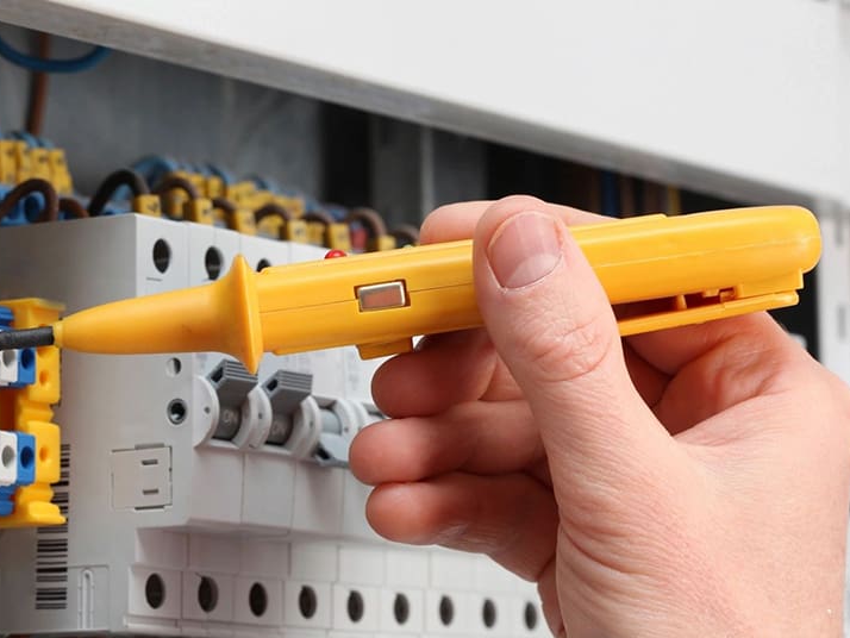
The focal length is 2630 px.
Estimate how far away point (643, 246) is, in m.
0.521
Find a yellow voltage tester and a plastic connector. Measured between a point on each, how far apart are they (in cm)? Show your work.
Yellow voltage tester: pixel (439, 292), depth ≈ 51.8 cm
Plastic connector: pixel (33, 425), depth ≈ 56.3 cm
Gap in the image plane ≈ 8.8 cm
Depth gap = 56.3 − 51.8 = 4.5 cm
Total distance = √(gap in the image plane² + depth gap²) = √(8.8² + 4.5²) = 9.9 cm
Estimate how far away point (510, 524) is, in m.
0.573
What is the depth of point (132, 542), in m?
0.568
